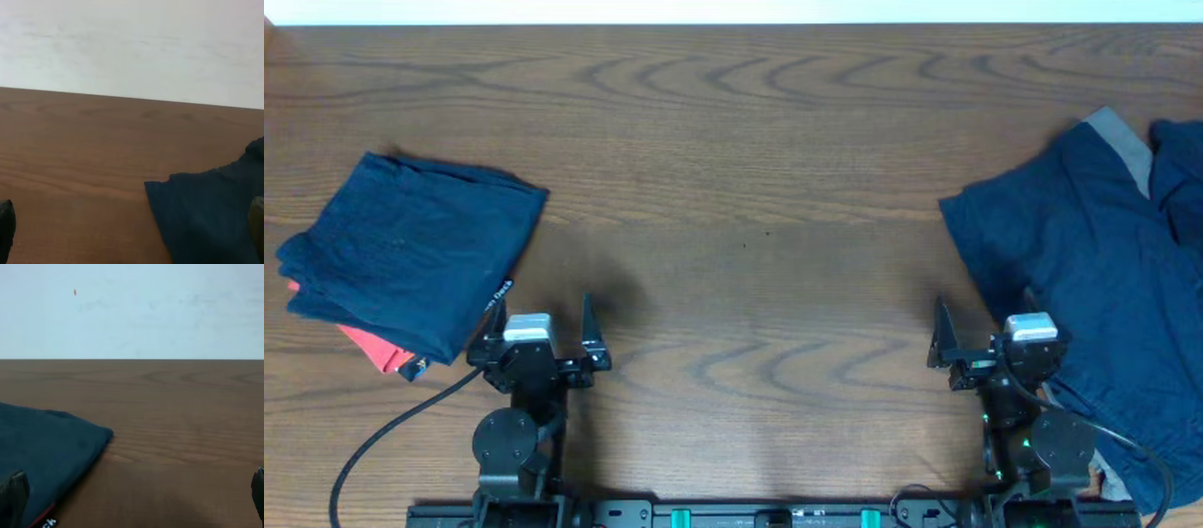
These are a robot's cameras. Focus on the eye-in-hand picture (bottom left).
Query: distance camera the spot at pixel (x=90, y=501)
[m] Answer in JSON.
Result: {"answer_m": 0.275}
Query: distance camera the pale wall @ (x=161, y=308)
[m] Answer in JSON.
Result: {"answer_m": 0.547}
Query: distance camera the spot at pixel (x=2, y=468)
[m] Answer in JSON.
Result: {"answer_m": 0.226}
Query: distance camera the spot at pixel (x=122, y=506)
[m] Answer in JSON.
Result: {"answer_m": 0.268}
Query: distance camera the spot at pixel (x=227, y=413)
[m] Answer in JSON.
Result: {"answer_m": 0.403}
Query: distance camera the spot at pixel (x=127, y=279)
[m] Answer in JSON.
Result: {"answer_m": 0.527}
